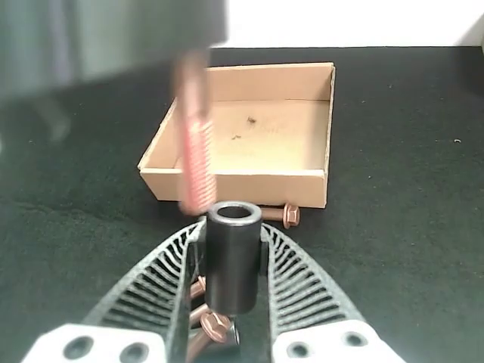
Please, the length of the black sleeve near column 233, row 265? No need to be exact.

4 cm.

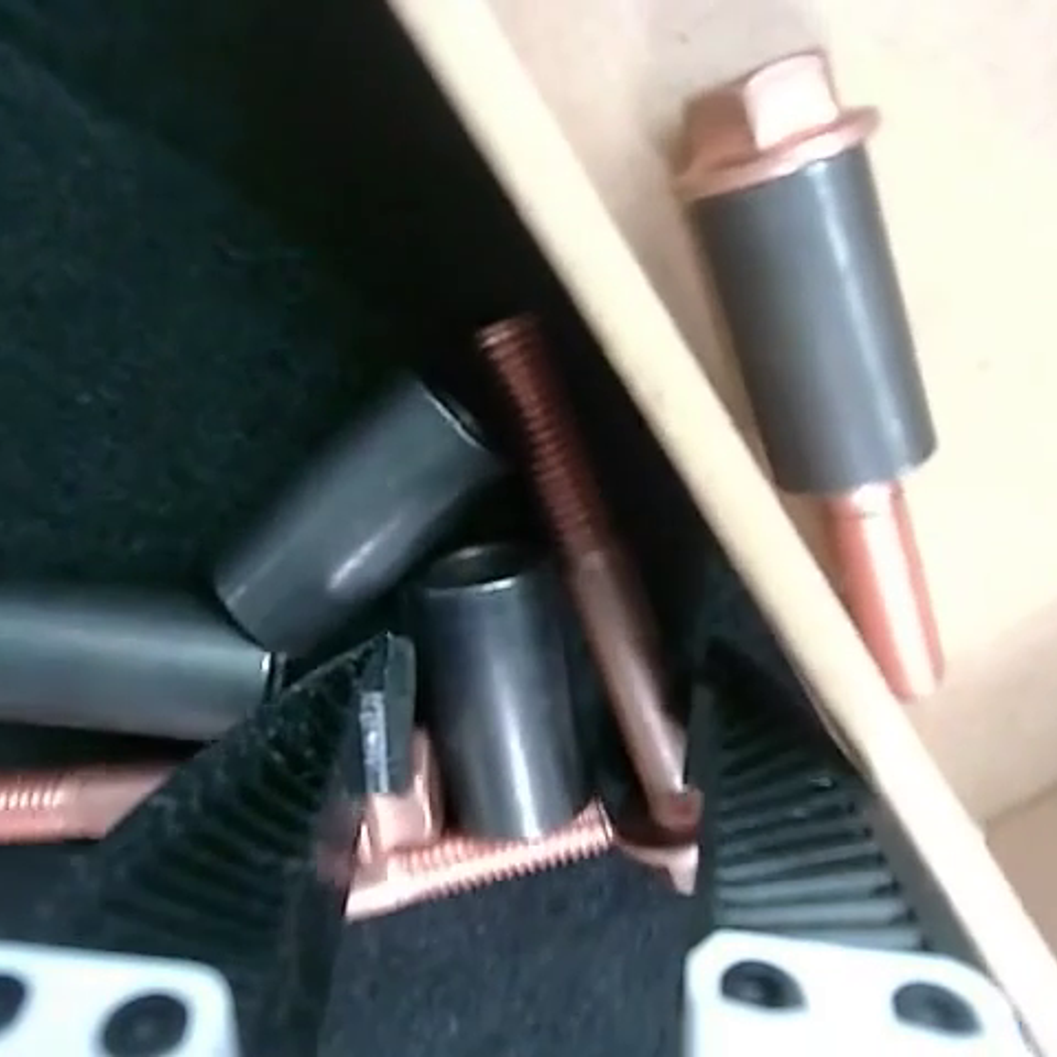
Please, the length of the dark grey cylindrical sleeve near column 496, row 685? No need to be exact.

4 cm.

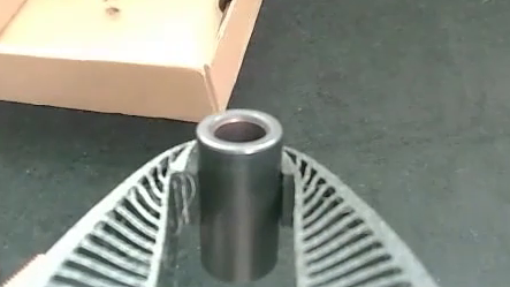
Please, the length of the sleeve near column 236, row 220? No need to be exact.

4 cm.

